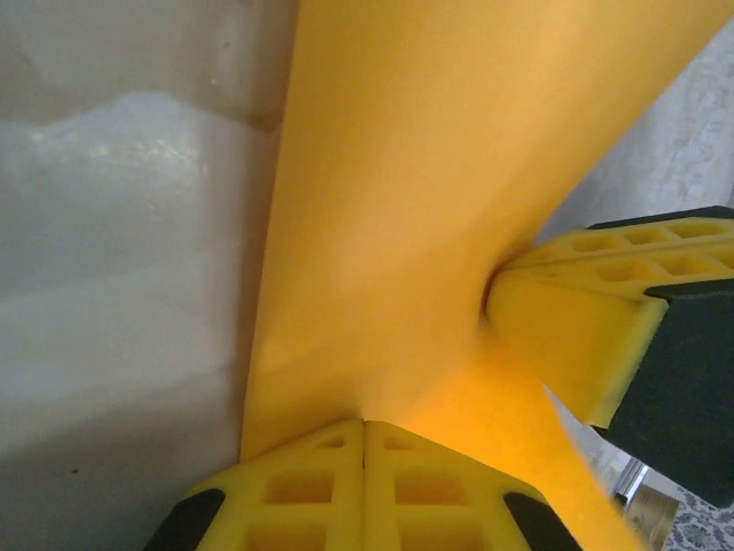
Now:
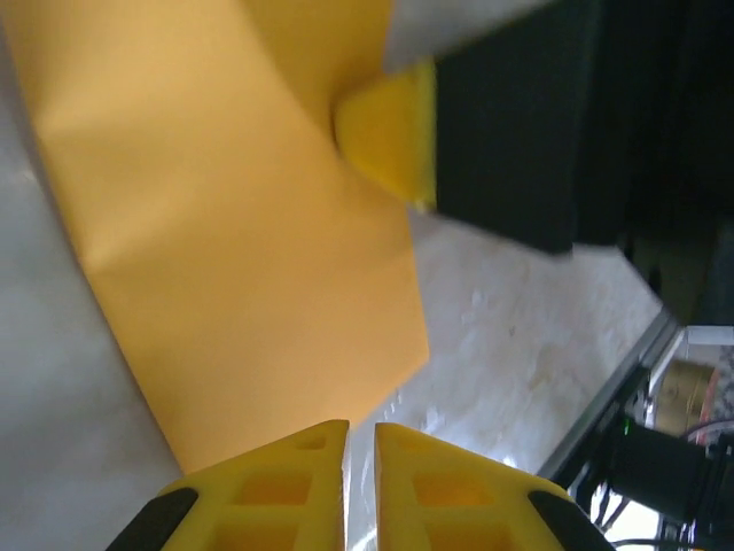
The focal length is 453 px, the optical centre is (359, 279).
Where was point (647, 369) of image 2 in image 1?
[623, 494]
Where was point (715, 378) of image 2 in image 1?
[677, 513]
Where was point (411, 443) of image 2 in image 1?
on the gripper
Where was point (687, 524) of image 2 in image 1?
out of view
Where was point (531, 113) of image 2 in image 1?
out of view
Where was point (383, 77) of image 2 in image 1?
[529, 255]
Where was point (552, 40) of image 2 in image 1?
out of view
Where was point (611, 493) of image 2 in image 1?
out of view
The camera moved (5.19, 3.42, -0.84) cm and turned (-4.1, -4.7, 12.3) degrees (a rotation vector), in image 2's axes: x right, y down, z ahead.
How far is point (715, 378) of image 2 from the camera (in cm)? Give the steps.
Match in image 1: (677, 513)
Lens distortion: small
Without the rotation = (677, 513) rotated by (4.1, 4.7, -12.3) degrees = (767, 409)
Shift in x = 767 − 715 = 52 px
Pixels from centre = 767 − 359 = 408 px
Depth = (focal length × move right − pixels from centre × move ahead) / shift = (453 × 5.19 − 408 × (-0.84)) / 52 = (2351.07 − (-342.72)) / 52 = 2693.79 / 52 = 51.8 cm
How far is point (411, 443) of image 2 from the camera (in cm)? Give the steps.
Match in image 1: it moves with the camera, so can't triangulate
Depth ≈ 8.1 cm
